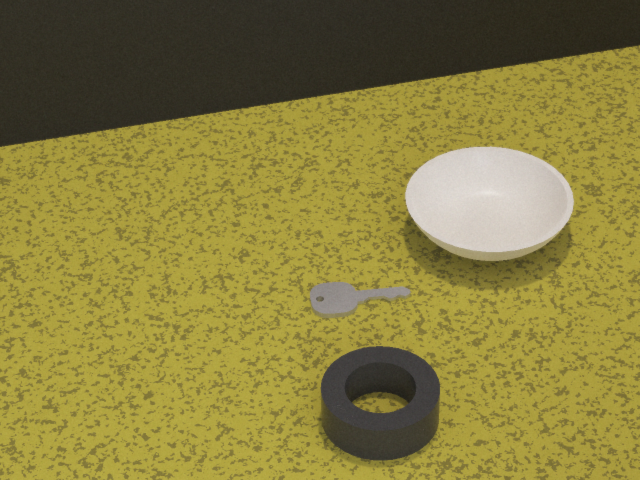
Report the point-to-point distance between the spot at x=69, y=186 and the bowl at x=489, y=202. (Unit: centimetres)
approximately 22cm
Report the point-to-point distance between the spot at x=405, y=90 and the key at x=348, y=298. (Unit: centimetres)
approximately 18cm
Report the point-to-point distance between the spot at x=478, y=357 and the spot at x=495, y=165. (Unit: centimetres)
approximately 13cm
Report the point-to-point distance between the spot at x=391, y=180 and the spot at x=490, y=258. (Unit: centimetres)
approximately 9cm
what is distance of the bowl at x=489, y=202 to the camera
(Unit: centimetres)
approximately 94cm
